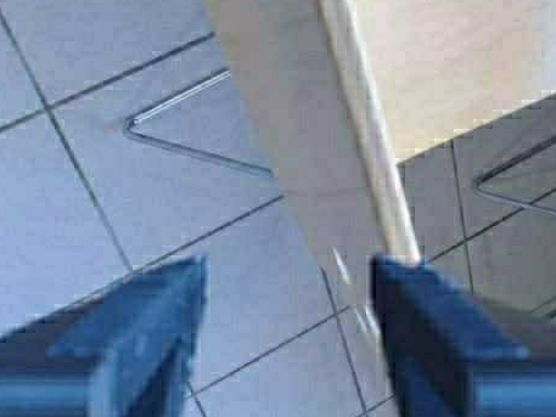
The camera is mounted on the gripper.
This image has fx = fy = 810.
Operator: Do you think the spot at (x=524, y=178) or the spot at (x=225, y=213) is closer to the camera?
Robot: spot at (x=225, y=213)
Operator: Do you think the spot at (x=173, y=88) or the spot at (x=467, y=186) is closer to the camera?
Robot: spot at (x=173, y=88)
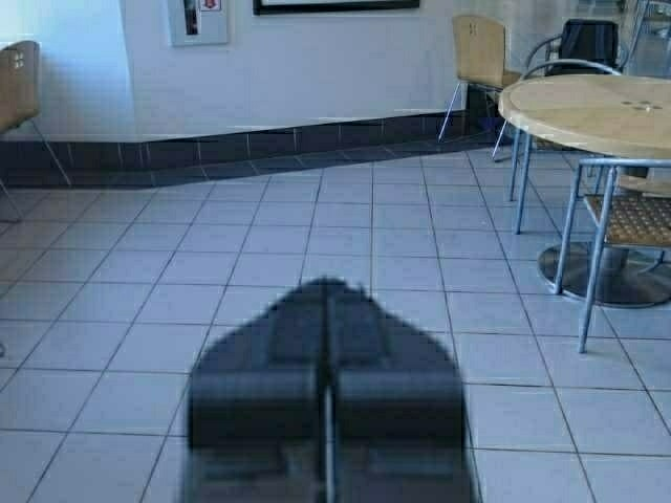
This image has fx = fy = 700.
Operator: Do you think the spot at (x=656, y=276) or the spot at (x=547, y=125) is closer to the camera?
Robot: spot at (x=547, y=125)
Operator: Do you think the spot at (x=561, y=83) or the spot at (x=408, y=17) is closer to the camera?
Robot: spot at (x=561, y=83)
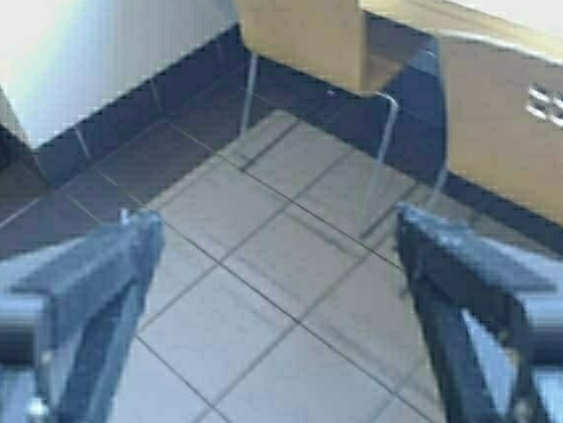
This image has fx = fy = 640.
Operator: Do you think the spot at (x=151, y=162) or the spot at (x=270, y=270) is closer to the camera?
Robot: spot at (x=270, y=270)
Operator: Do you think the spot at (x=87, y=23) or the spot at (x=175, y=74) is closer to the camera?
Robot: spot at (x=87, y=23)
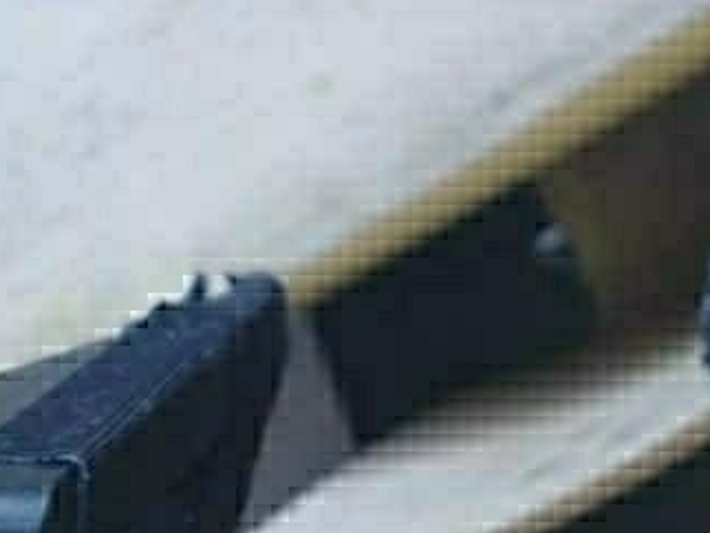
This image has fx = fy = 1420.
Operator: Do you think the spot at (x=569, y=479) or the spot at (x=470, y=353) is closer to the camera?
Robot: spot at (x=569, y=479)
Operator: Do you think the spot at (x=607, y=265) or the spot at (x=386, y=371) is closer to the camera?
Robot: spot at (x=607, y=265)
